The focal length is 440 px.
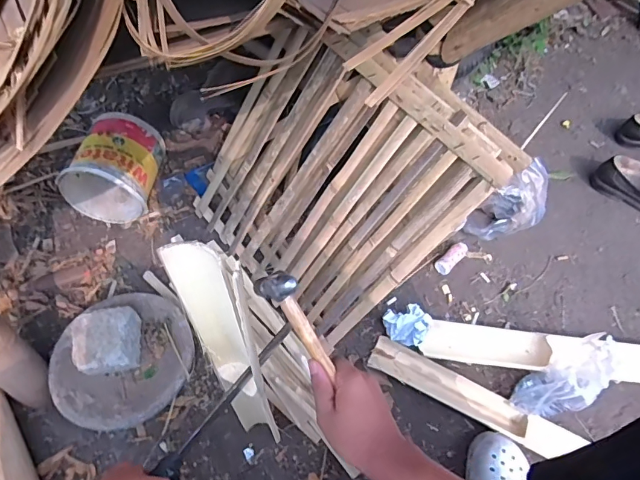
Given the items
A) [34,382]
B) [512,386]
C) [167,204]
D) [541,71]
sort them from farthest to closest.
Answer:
1. [541,71]
2. [167,204]
3. [512,386]
4. [34,382]

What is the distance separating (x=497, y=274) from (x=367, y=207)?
0.421 meters

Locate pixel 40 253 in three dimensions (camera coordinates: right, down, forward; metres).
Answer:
(-0.615, 0.030, 0.966)

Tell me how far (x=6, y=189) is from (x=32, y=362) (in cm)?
51.6

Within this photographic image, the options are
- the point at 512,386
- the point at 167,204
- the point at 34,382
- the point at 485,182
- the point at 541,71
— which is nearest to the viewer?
the point at 485,182

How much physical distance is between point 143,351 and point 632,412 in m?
0.953

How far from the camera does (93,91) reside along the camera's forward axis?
49.34 inches

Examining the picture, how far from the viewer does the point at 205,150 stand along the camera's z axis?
1.154 meters

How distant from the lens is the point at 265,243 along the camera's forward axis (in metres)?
0.964

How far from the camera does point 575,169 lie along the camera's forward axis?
119.6cm

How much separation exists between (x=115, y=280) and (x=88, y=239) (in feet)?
0.442

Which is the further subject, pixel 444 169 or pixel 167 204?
pixel 167 204

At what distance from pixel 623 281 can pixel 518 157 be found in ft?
1.949

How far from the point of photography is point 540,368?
0.866 meters

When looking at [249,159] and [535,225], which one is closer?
[249,159]

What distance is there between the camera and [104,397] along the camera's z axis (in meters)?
0.777

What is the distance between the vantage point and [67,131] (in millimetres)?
1163

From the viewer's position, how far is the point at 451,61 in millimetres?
714

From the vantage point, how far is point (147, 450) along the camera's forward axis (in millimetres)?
781

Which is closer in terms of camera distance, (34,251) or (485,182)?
(485,182)

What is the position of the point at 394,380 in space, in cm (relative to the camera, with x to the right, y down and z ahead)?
(14.5, 27.4, 85.4)

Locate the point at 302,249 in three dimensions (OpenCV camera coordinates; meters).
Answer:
(-0.035, 0.020, 0.883)

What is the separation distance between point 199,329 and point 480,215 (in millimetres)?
806
